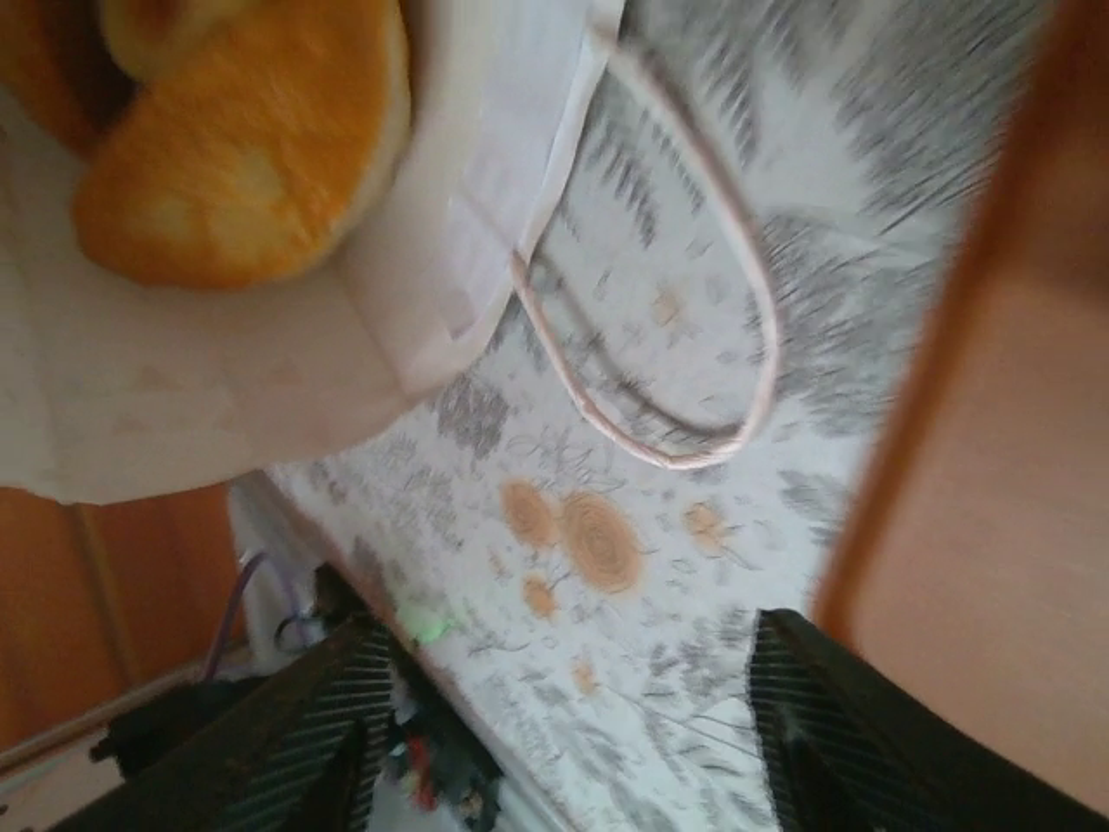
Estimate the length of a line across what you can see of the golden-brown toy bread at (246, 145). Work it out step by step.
Real size ≈ 9.7 cm
Edges: (99, 145), (402, 145)
Size in the image = 402 - 99 = 303 px
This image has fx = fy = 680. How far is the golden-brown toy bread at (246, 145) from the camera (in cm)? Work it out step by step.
Distance from the camera = focal length * real size / size in the image = 680 * 9.7 / 303 = 21.8 cm
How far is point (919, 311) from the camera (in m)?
0.143
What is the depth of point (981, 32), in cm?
12.2
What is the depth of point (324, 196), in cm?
22.5
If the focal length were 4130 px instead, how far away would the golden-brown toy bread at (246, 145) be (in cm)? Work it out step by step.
Distance from the camera = focal length * real size / size in the image = 4130 * 9.7 / 303 = 132.2 cm
